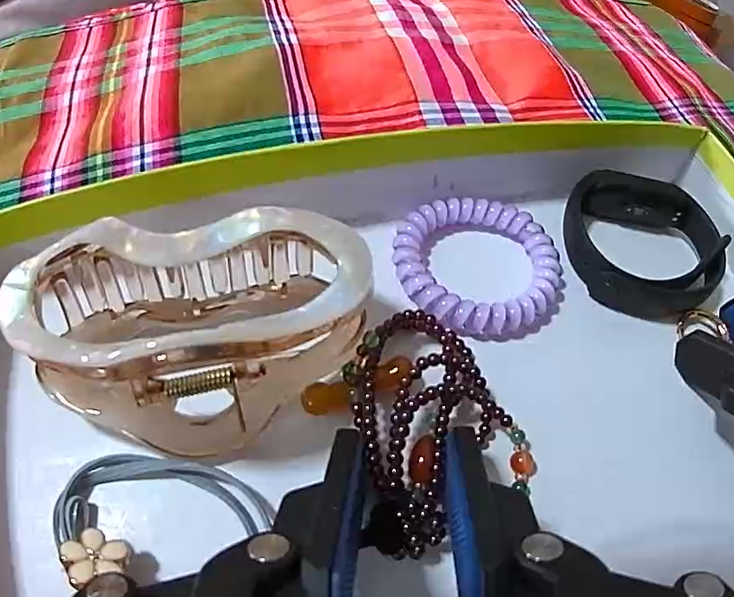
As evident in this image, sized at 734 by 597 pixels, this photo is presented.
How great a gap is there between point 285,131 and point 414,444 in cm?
12.3

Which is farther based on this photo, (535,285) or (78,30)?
(78,30)

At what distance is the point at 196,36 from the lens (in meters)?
0.217

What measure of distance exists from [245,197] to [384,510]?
94 millimetres

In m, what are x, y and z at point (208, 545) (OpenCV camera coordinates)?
(-0.039, 0.059, 0.114)

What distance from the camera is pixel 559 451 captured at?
0.441 feet

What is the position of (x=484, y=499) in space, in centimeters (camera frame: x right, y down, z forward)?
(2.1, 3.7, 9.1)

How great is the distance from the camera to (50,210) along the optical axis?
0.431ft

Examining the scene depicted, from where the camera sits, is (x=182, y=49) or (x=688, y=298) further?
(x=182, y=49)

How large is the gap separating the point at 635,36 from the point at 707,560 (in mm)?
301

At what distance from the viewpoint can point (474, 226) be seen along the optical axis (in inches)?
6.78

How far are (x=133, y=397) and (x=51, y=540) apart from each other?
4.9 cm

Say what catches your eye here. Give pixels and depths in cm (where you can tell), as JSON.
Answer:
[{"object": "dark beads", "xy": [417, 405], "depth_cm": 13.3}, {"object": "hair tie", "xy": [97, 542]}, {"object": "clip", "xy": [184, 318]}, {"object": "coil", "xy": [478, 265], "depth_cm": 16.4}]

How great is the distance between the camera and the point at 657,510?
126 millimetres

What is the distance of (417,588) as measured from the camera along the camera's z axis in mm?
113

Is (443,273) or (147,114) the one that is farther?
(147,114)

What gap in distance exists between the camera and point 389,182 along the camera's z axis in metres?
0.162

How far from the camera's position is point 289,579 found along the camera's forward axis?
2.94 inches
